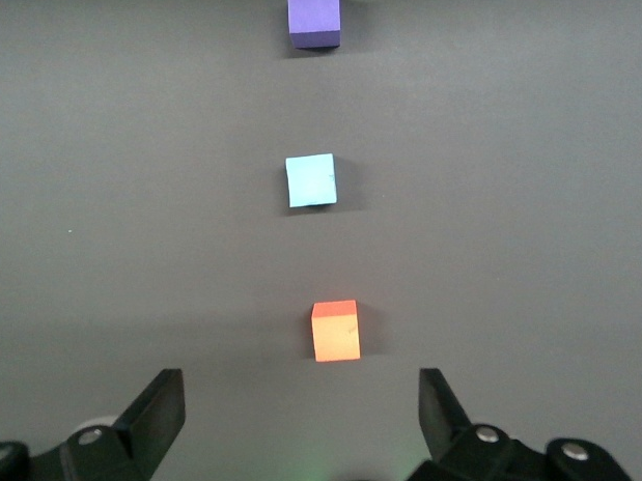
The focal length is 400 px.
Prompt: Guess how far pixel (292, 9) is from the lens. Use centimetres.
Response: 47.6

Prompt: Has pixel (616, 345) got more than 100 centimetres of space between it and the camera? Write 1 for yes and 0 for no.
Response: 0

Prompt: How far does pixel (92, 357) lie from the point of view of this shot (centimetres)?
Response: 62.5

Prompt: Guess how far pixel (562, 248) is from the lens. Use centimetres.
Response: 56.1

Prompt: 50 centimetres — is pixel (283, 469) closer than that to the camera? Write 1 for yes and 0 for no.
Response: 0

